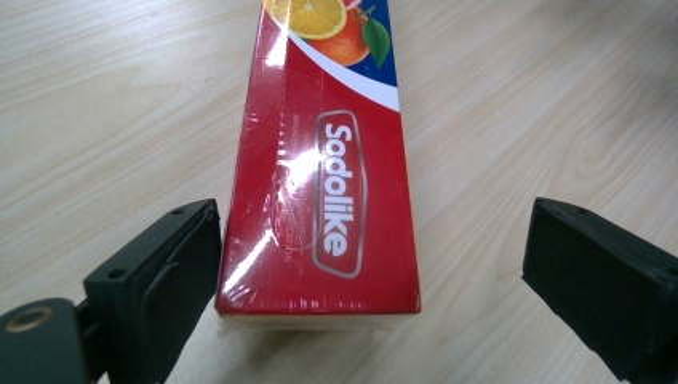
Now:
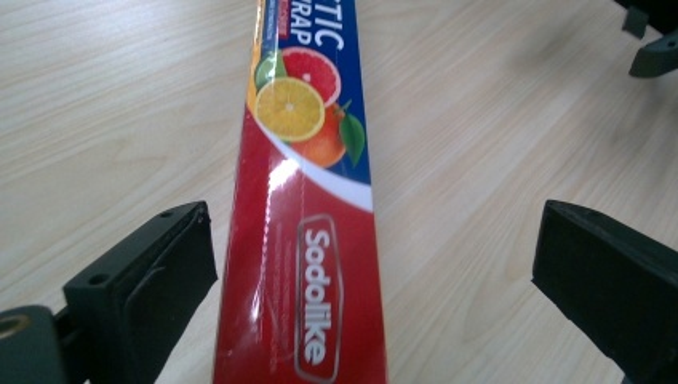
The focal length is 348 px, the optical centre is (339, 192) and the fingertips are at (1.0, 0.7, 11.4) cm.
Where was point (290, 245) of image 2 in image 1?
[308, 136]
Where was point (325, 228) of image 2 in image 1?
[347, 123]
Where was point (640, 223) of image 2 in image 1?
out of view
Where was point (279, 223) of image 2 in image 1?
[295, 114]
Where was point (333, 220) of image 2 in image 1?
[355, 115]
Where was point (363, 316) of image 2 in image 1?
[389, 212]
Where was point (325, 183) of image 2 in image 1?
[347, 80]
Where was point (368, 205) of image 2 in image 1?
[395, 105]
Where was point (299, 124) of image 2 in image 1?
[319, 23]
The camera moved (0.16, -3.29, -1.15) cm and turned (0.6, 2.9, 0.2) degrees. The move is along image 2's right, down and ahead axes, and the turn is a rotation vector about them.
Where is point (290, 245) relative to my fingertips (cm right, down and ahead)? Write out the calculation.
Same point in image 1: (308, 136)
Lens distortion: small
With the camera's turn undone = (308, 136) rotated by (-0.6, -2.9, -0.2) degrees = (290, 140)
Parallax in y = 140 − 245 = -105 px
Pixels from centre = 140 − 192 = -52 px
Depth = (focal length × move down − pixels from centre × move ahead) / parallax = (348 × (-3.29) − (-52) × (-1.15)) / (-105) = (-1144.92 − 59.8) / (-105) = -1204.72 / (-105) = 11.5 cm
Right of the camera = (x − centre x) × depth / focal length = (290 − 339) × 11.5 / 348 = -1.6 cm
Down from the camera = (y − centre y) × depth / focal length = (245 − 192) × 11.5 / 348 = 1.8 cm
From the fingertips = (right, down, depth) − fingertips = (-1.6, 1.8, 11.5) − (1.0, 0.7, 11.4) = (-2.6, 1.1, 0.1) cm
Between the fingers? maybe
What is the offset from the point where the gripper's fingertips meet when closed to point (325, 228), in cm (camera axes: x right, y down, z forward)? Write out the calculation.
Same point in image 1: (347, 123)
Lens distortion: small
With the camera's turn undone = (347, 123) rotated by (-0.6, -2.9, -0.2) degrees = (329, 127)
Parallax in y = 127 − 228 = -101 px
Pixels from centre = 127 − 192 = -65 px
Depth = (focal length × move down − pixels from centre × move ahead) / parallax = (348 × (-3.29) − (-65) × (-1.15)) / (-101) = (-1144.92 − 74.75) / (-101) = -1219.67 / (-101) = 12.1 cm
Right of the camera = (x − centre x) × depth / focal length = (325 − 339) × 12.1 / 348 = -0.5 cm
Down from the camera = (y − centre y) × depth / focal length = (228 − 192) × 12.1 / 348 = 1.3 cm
From the fingertips = (right, down, depth) − fingertips = (-0.5, 1.3, 12.1) − (1.0, 0.7, 11.4) = (-1.5, 0.6, 0.7) cm
Between the fingers? yes
